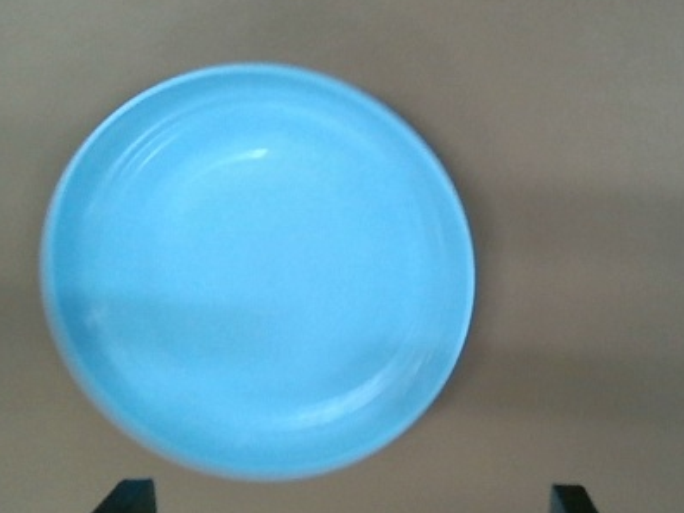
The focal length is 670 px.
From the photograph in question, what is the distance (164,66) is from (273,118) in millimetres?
57

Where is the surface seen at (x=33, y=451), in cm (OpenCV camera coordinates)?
(-16.4, 10.4, 37.1)

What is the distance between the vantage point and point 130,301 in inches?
13.39

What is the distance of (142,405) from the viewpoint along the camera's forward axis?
34.7 centimetres

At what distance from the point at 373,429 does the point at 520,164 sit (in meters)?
0.15

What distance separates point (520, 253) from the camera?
1.078 ft

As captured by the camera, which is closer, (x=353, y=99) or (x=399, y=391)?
(x=353, y=99)

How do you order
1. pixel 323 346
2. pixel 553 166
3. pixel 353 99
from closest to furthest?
pixel 353 99 < pixel 553 166 < pixel 323 346

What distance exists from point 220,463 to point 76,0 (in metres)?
0.23

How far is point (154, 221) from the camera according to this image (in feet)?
1.09

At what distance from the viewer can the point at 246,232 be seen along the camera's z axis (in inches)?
13.03

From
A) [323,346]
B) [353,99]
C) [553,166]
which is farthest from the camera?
[323,346]

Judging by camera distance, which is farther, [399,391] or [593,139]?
[399,391]

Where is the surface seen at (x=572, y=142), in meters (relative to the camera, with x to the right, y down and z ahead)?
(0.111, -0.055, 0.314)

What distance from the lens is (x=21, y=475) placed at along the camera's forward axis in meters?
0.38

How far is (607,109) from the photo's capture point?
309mm

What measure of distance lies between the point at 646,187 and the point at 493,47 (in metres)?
0.10

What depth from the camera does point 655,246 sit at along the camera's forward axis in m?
0.32

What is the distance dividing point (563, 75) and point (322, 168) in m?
0.12

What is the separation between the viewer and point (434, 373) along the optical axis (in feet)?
1.07

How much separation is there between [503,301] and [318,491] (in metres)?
0.14

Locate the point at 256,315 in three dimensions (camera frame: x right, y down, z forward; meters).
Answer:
(-0.042, 0.029, 0.340)
